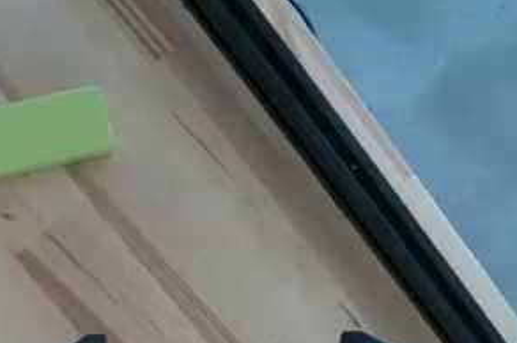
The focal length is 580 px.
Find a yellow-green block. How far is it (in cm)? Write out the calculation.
Position in the image: (48, 131)
Opposite edges: (33, 100), (48, 167)
Apparent size = √((48 - 33)² + (167 - 100)²) = 69 px
Physical size ≈ 3.0 cm
Distance from the camera = focal length × physical size / apparent size = 580 × 3.0 / 69 = 25.2 cm
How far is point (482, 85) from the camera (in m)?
1.301
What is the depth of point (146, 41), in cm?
27.8
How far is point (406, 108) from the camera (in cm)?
126.1
